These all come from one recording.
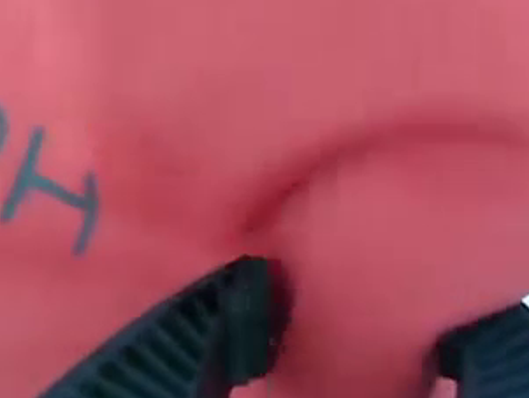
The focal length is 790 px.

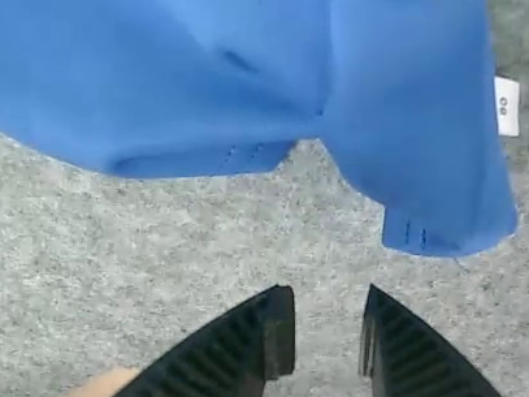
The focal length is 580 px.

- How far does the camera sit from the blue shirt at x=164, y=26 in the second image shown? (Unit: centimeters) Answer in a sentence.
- The camera sees the blue shirt at x=164, y=26 in the second image shown at a depth of 16.4 cm.
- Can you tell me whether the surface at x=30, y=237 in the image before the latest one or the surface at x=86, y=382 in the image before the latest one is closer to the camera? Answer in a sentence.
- Comparing how far the surface at x=30, y=237 in the image before the latest one and the surface at x=86, y=382 in the image before the latest one are from the camera, the nearer is the surface at x=86, y=382 in the image before the latest one.
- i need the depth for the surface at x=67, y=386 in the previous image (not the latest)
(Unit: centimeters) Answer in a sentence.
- The surface at x=67, y=386 in the previous image (not the latest) appears at a camera distance of 10.1 cm.
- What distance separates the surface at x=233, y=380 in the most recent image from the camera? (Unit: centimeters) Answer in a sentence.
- Along the camera's viewing axis, the surface at x=233, y=380 in the most recent image is 10.2 cm out.
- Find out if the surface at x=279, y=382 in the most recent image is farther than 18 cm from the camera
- yes
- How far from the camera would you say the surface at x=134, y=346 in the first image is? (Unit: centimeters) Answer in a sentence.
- The depth of the surface at x=134, y=346 in the first image is 10.9 cm.
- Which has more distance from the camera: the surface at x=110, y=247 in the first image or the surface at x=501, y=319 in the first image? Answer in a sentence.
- Seen from the camera, of the surface at x=501, y=319 in the first image and the surface at x=110, y=247 in the first image the further one is the surface at x=110, y=247 in the first image.
